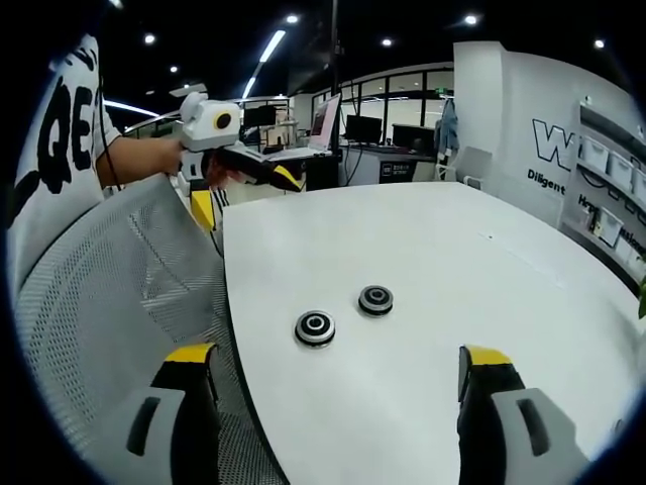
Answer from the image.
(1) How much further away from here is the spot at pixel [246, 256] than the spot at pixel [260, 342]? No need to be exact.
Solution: Around 146 mm, I think.
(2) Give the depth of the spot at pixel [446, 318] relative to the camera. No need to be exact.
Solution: 239 mm, roughly.
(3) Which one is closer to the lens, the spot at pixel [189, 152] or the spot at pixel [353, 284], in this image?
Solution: The spot at pixel [189, 152], I think.
